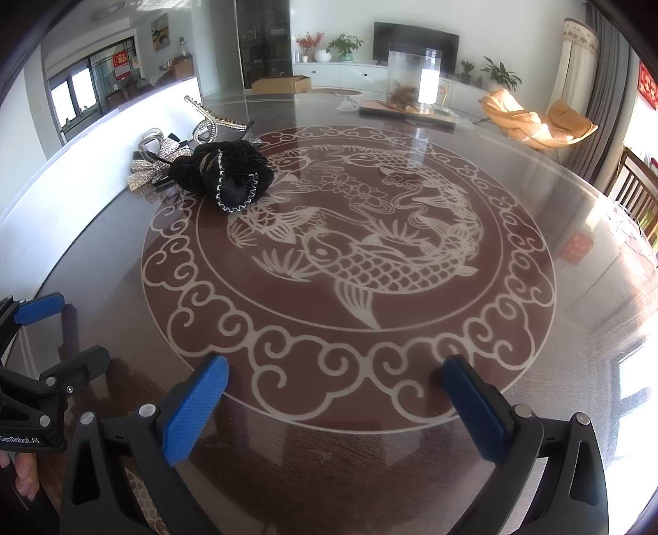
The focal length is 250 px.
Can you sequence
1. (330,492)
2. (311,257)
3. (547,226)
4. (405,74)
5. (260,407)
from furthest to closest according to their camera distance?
(405,74), (547,226), (311,257), (260,407), (330,492)

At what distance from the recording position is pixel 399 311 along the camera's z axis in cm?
13.2

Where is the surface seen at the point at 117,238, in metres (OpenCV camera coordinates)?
(-0.206, -0.041, 0.173)

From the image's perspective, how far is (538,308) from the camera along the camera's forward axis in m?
0.130

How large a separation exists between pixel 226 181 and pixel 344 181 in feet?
0.320

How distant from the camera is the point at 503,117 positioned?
1145mm

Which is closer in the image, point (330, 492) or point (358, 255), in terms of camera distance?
point (330, 492)

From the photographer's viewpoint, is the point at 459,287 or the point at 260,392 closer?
the point at 260,392

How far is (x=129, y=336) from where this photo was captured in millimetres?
119

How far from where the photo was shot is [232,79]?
3.078m

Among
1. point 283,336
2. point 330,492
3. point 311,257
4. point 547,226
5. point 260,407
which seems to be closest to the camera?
point 330,492

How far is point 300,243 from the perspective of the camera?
161mm

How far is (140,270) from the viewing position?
15.0 centimetres

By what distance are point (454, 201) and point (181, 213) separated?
9.33 inches

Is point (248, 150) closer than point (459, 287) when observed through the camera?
No

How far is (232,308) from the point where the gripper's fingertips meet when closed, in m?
0.062

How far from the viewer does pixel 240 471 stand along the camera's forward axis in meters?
0.083

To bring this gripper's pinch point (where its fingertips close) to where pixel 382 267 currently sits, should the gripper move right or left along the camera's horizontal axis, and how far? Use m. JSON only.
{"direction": "right", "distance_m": 0.028}

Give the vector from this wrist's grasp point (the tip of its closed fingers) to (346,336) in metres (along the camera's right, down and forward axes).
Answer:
(0.005, -0.010, -0.005)

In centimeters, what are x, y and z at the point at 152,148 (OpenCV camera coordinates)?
(-22.1, -16.3, 21.7)

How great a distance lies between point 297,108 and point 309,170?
0.241m

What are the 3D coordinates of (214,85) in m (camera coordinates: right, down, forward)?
(-2.037, -3.351, 2.965)

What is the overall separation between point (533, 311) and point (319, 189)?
186 mm

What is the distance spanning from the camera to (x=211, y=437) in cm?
9.1

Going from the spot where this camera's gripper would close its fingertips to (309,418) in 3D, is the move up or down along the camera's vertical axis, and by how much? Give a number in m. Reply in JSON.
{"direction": "down", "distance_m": 0.023}

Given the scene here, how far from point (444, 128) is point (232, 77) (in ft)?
15.454

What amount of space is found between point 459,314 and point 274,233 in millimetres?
128
